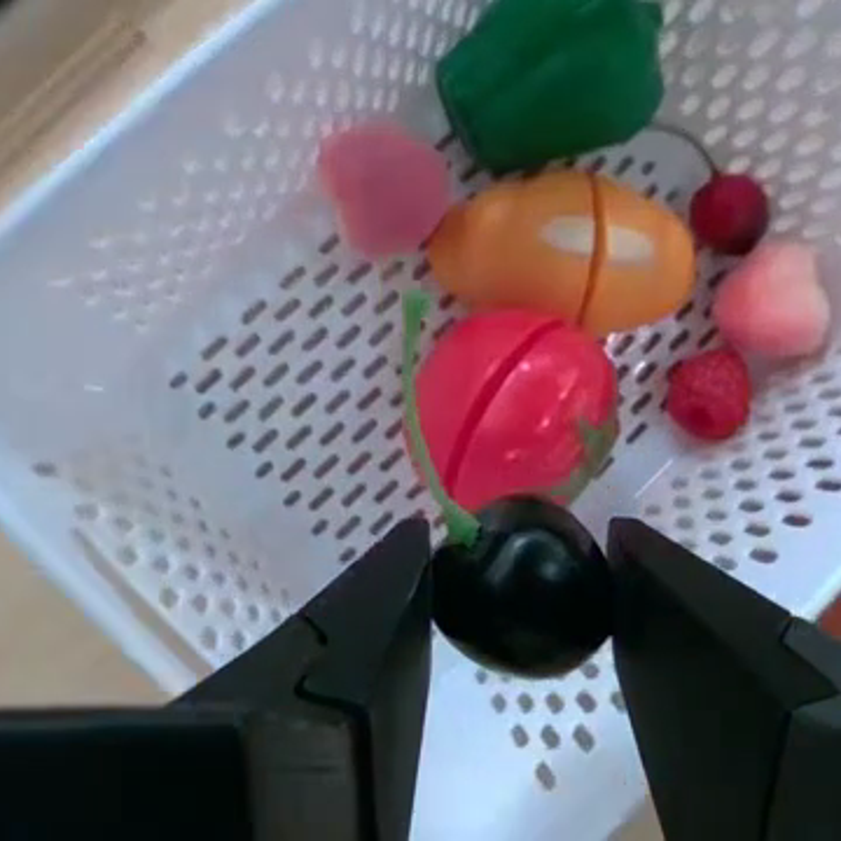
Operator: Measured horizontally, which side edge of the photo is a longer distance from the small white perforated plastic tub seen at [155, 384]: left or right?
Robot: right
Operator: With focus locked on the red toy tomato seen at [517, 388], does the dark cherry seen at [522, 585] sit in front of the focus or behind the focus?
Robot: in front of the focus
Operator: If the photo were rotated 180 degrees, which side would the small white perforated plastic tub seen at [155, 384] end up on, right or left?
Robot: right
